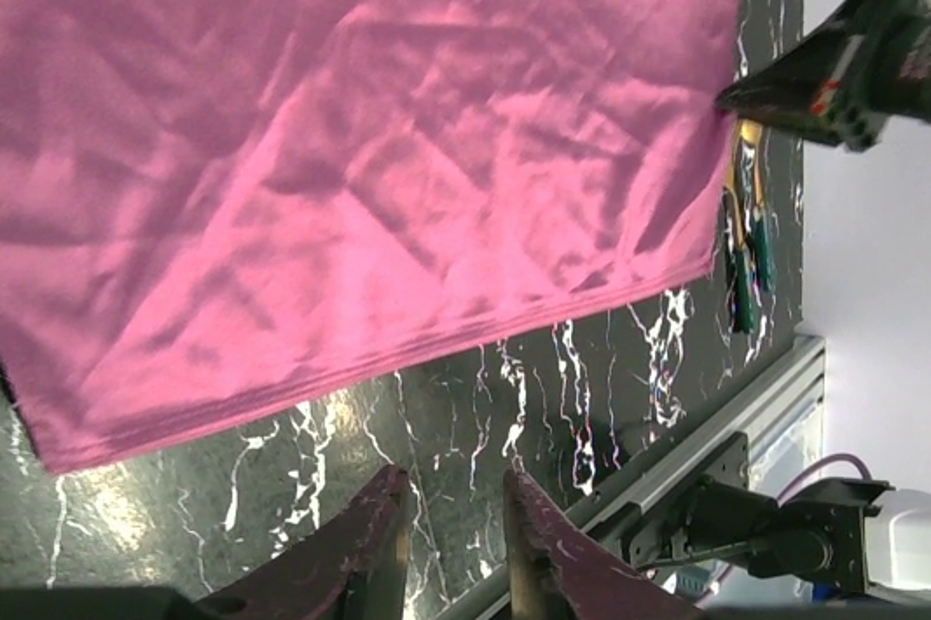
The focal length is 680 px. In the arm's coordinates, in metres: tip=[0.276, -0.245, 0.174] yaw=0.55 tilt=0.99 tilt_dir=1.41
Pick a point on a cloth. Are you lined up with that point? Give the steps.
Cloth: at (243, 191)
Spot straight below the gripper: (165, 382)
Offset right in the picture ~ 0.034 m
Offset up in the picture ~ 0.074 m
Picture right, in the arm's axes = (cos(yaw), sin(yaw)) = (cos(0.55), sin(0.55)) = (0.853, 0.523)
Picture up, in the arm's axes = (-sin(yaw), cos(yaw)) = (-0.523, 0.853)
Move = offset right * picture right + offset up * picture up = 0.034 * (0.853, 0.523) + 0.074 * (-0.523, 0.853) = (-0.010, 0.081) m
New position = tip + move = (0.276, -0.245) + (-0.010, 0.081) = (0.266, -0.164) m
Length of the move = sqrt((-0.010)**2 + 0.081**2) = 0.082 m
Lined up (within 0.02 m)? 0.082 >= 0.02, so no
